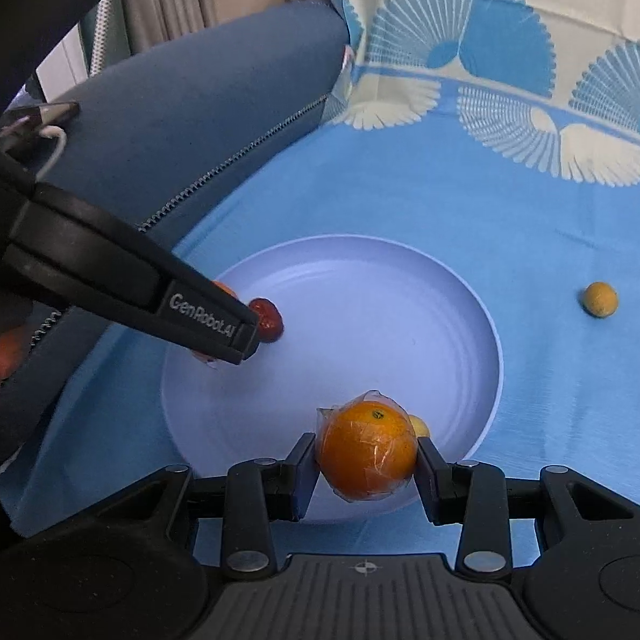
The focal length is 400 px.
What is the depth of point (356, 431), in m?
0.121
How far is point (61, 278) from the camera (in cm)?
6.2
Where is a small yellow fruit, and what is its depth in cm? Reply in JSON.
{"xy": [599, 299], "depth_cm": 26.1}
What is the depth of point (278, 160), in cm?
38.5
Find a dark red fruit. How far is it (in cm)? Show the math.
Location: (270, 328)
Edges: (260, 297), (275, 340)
Apparent size = √((275 − 260)² + (340 − 297)²) = 46 px
Physical size ≈ 2.9 cm
Distance from the camera = focal length × physical size / apparent size = 400 × 2.9 / 46 = 25.2 cm
